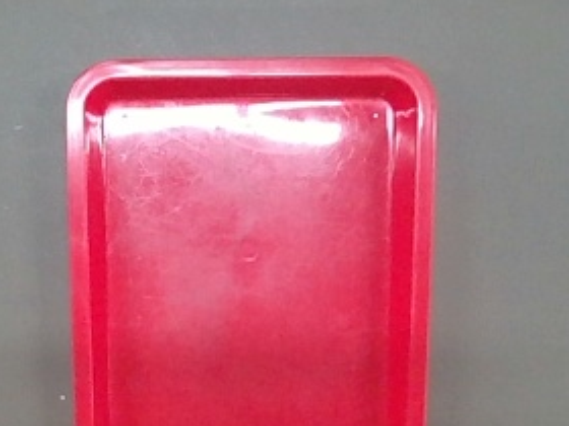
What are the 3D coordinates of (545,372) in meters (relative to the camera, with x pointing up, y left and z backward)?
(-0.127, -0.203, -0.633)

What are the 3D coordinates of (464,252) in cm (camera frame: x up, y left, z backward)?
(-3.2, -13.6, -62.4)

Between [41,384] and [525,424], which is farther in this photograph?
[525,424]

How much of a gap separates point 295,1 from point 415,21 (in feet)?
0.29

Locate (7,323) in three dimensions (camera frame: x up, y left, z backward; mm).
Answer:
(-85, 215, -585)

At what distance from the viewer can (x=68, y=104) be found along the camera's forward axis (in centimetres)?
55.9

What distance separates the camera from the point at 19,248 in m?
0.59

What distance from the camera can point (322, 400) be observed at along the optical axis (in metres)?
0.61

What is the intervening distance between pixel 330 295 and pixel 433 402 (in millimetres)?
120

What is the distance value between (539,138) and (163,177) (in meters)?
0.28

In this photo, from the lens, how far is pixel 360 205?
61.3 cm

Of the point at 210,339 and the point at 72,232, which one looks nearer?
the point at 72,232

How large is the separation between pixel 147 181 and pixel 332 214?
0.466ft

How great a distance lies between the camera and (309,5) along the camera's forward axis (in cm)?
60.7

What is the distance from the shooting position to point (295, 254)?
1.996 ft

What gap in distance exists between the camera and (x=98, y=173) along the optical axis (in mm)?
585

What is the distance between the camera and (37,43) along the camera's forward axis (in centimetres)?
58.5

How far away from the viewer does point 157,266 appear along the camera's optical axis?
1.958 feet

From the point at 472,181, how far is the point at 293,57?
0.537 feet

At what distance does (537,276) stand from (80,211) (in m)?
0.35

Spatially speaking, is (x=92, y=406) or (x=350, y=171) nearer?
(x=92, y=406)
